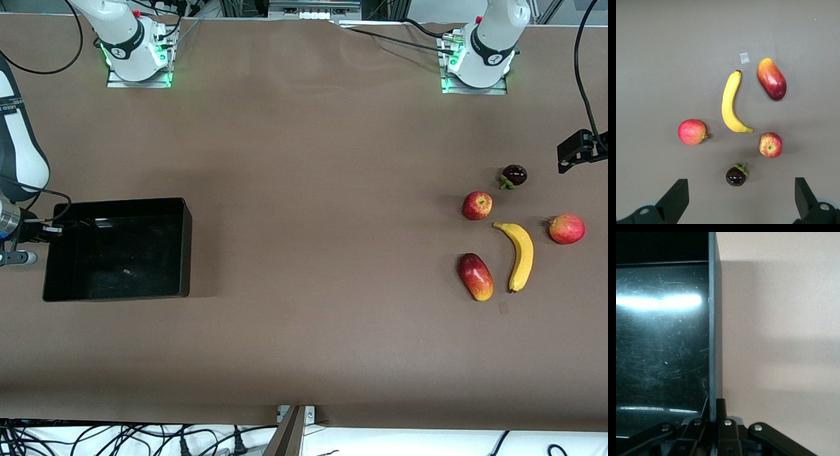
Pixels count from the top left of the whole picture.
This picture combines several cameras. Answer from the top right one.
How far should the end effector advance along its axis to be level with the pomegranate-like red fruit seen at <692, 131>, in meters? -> 0.340
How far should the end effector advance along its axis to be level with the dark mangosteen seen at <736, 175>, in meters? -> 0.364
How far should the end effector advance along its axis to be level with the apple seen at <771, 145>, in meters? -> 0.336
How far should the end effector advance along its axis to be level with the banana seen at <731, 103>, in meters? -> 0.365
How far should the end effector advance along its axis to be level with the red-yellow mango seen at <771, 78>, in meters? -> 0.333
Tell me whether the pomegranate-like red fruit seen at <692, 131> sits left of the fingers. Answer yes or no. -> Yes
